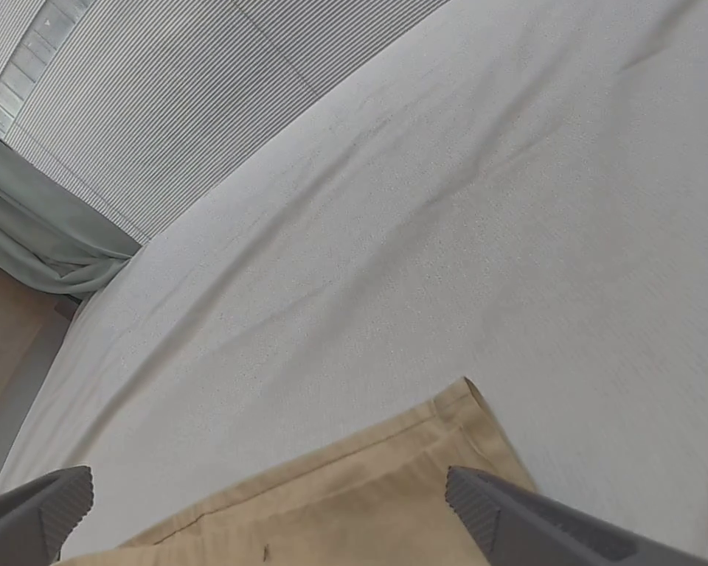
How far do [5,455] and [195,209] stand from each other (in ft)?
2.723

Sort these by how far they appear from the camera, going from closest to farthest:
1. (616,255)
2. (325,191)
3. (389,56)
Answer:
1. (616,255)
2. (325,191)
3. (389,56)

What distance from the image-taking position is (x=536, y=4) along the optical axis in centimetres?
47.0

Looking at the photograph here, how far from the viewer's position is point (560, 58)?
1.149ft

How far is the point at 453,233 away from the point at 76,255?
1.173m

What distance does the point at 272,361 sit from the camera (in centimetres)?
32.4

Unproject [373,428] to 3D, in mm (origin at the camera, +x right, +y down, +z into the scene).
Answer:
(14, 86, 223)

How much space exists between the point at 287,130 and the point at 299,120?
0.037m

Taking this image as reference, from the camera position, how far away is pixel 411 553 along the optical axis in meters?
0.162

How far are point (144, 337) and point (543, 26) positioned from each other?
28.35 inches

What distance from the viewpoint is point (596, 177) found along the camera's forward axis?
0.242 meters

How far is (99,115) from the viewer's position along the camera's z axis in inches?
34.86

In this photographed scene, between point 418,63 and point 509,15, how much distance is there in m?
0.166

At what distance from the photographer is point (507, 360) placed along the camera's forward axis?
20.7cm

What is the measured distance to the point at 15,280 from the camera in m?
0.917

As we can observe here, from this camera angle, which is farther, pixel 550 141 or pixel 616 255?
pixel 550 141

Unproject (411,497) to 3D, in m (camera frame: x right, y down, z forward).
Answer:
(0.032, 0.106, 0.179)

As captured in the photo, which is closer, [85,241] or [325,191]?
[325,191]

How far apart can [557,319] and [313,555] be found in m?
0.181

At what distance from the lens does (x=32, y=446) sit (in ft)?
1.822

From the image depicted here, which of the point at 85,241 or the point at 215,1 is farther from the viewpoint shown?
the point at 85,241

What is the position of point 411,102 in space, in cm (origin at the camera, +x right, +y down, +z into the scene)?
(8.6, -24.5, 50.4)

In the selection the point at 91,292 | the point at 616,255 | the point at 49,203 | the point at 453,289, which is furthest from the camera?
the point at 91,292
